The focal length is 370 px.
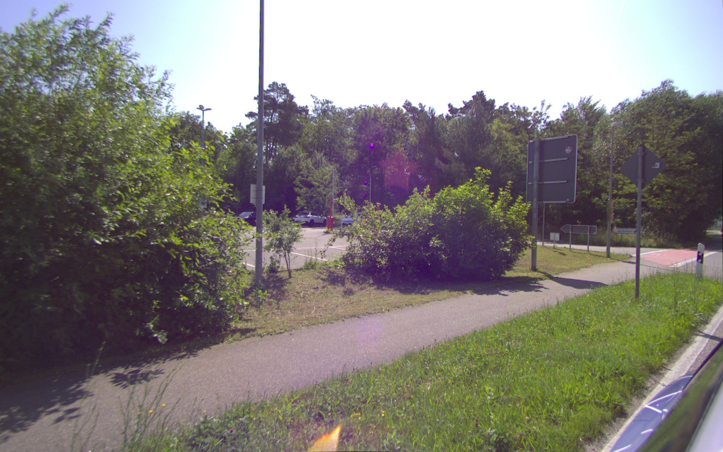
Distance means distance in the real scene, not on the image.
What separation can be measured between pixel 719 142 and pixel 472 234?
34310 mm

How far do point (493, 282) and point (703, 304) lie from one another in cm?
444

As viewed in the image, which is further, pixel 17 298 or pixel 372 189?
pixel 372 189

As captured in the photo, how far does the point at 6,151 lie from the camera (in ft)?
15.6

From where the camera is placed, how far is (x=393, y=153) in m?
40.5

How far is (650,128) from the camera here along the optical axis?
35.6m

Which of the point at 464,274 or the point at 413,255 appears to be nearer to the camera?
the point at 413,255

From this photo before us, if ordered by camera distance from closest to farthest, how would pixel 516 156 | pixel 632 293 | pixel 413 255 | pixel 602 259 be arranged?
pixel 632 293 → pixel 413 255 → pixel 602 259 → pixel 516 156

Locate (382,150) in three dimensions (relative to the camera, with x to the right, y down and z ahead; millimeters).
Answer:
(2750, -7347, 39930)

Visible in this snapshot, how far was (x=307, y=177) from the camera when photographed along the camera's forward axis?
4958cm

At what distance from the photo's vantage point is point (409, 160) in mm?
40553

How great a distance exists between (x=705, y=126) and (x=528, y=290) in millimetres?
35775

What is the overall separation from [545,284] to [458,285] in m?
2.42

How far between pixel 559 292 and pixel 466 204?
3.52 m

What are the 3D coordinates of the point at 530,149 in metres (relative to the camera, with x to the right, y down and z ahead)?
(6.42, -2.58, 13.84)

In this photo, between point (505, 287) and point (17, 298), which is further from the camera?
point (505, 287)

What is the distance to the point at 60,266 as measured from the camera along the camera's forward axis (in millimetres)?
4560

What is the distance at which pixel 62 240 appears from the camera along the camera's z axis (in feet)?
14.3

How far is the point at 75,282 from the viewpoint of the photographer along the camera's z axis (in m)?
4.25

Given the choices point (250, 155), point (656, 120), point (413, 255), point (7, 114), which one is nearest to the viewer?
point (7, 114)

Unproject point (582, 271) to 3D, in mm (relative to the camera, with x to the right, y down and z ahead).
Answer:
(7579, 1600, 12551)

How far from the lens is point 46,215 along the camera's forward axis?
403cm

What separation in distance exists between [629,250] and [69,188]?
25.5 meters
